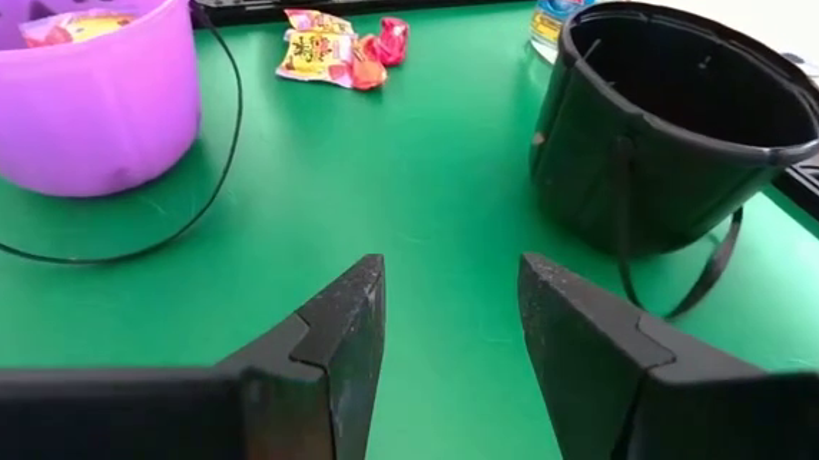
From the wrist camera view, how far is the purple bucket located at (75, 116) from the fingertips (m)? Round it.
0.27
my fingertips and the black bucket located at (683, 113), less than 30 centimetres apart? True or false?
False.
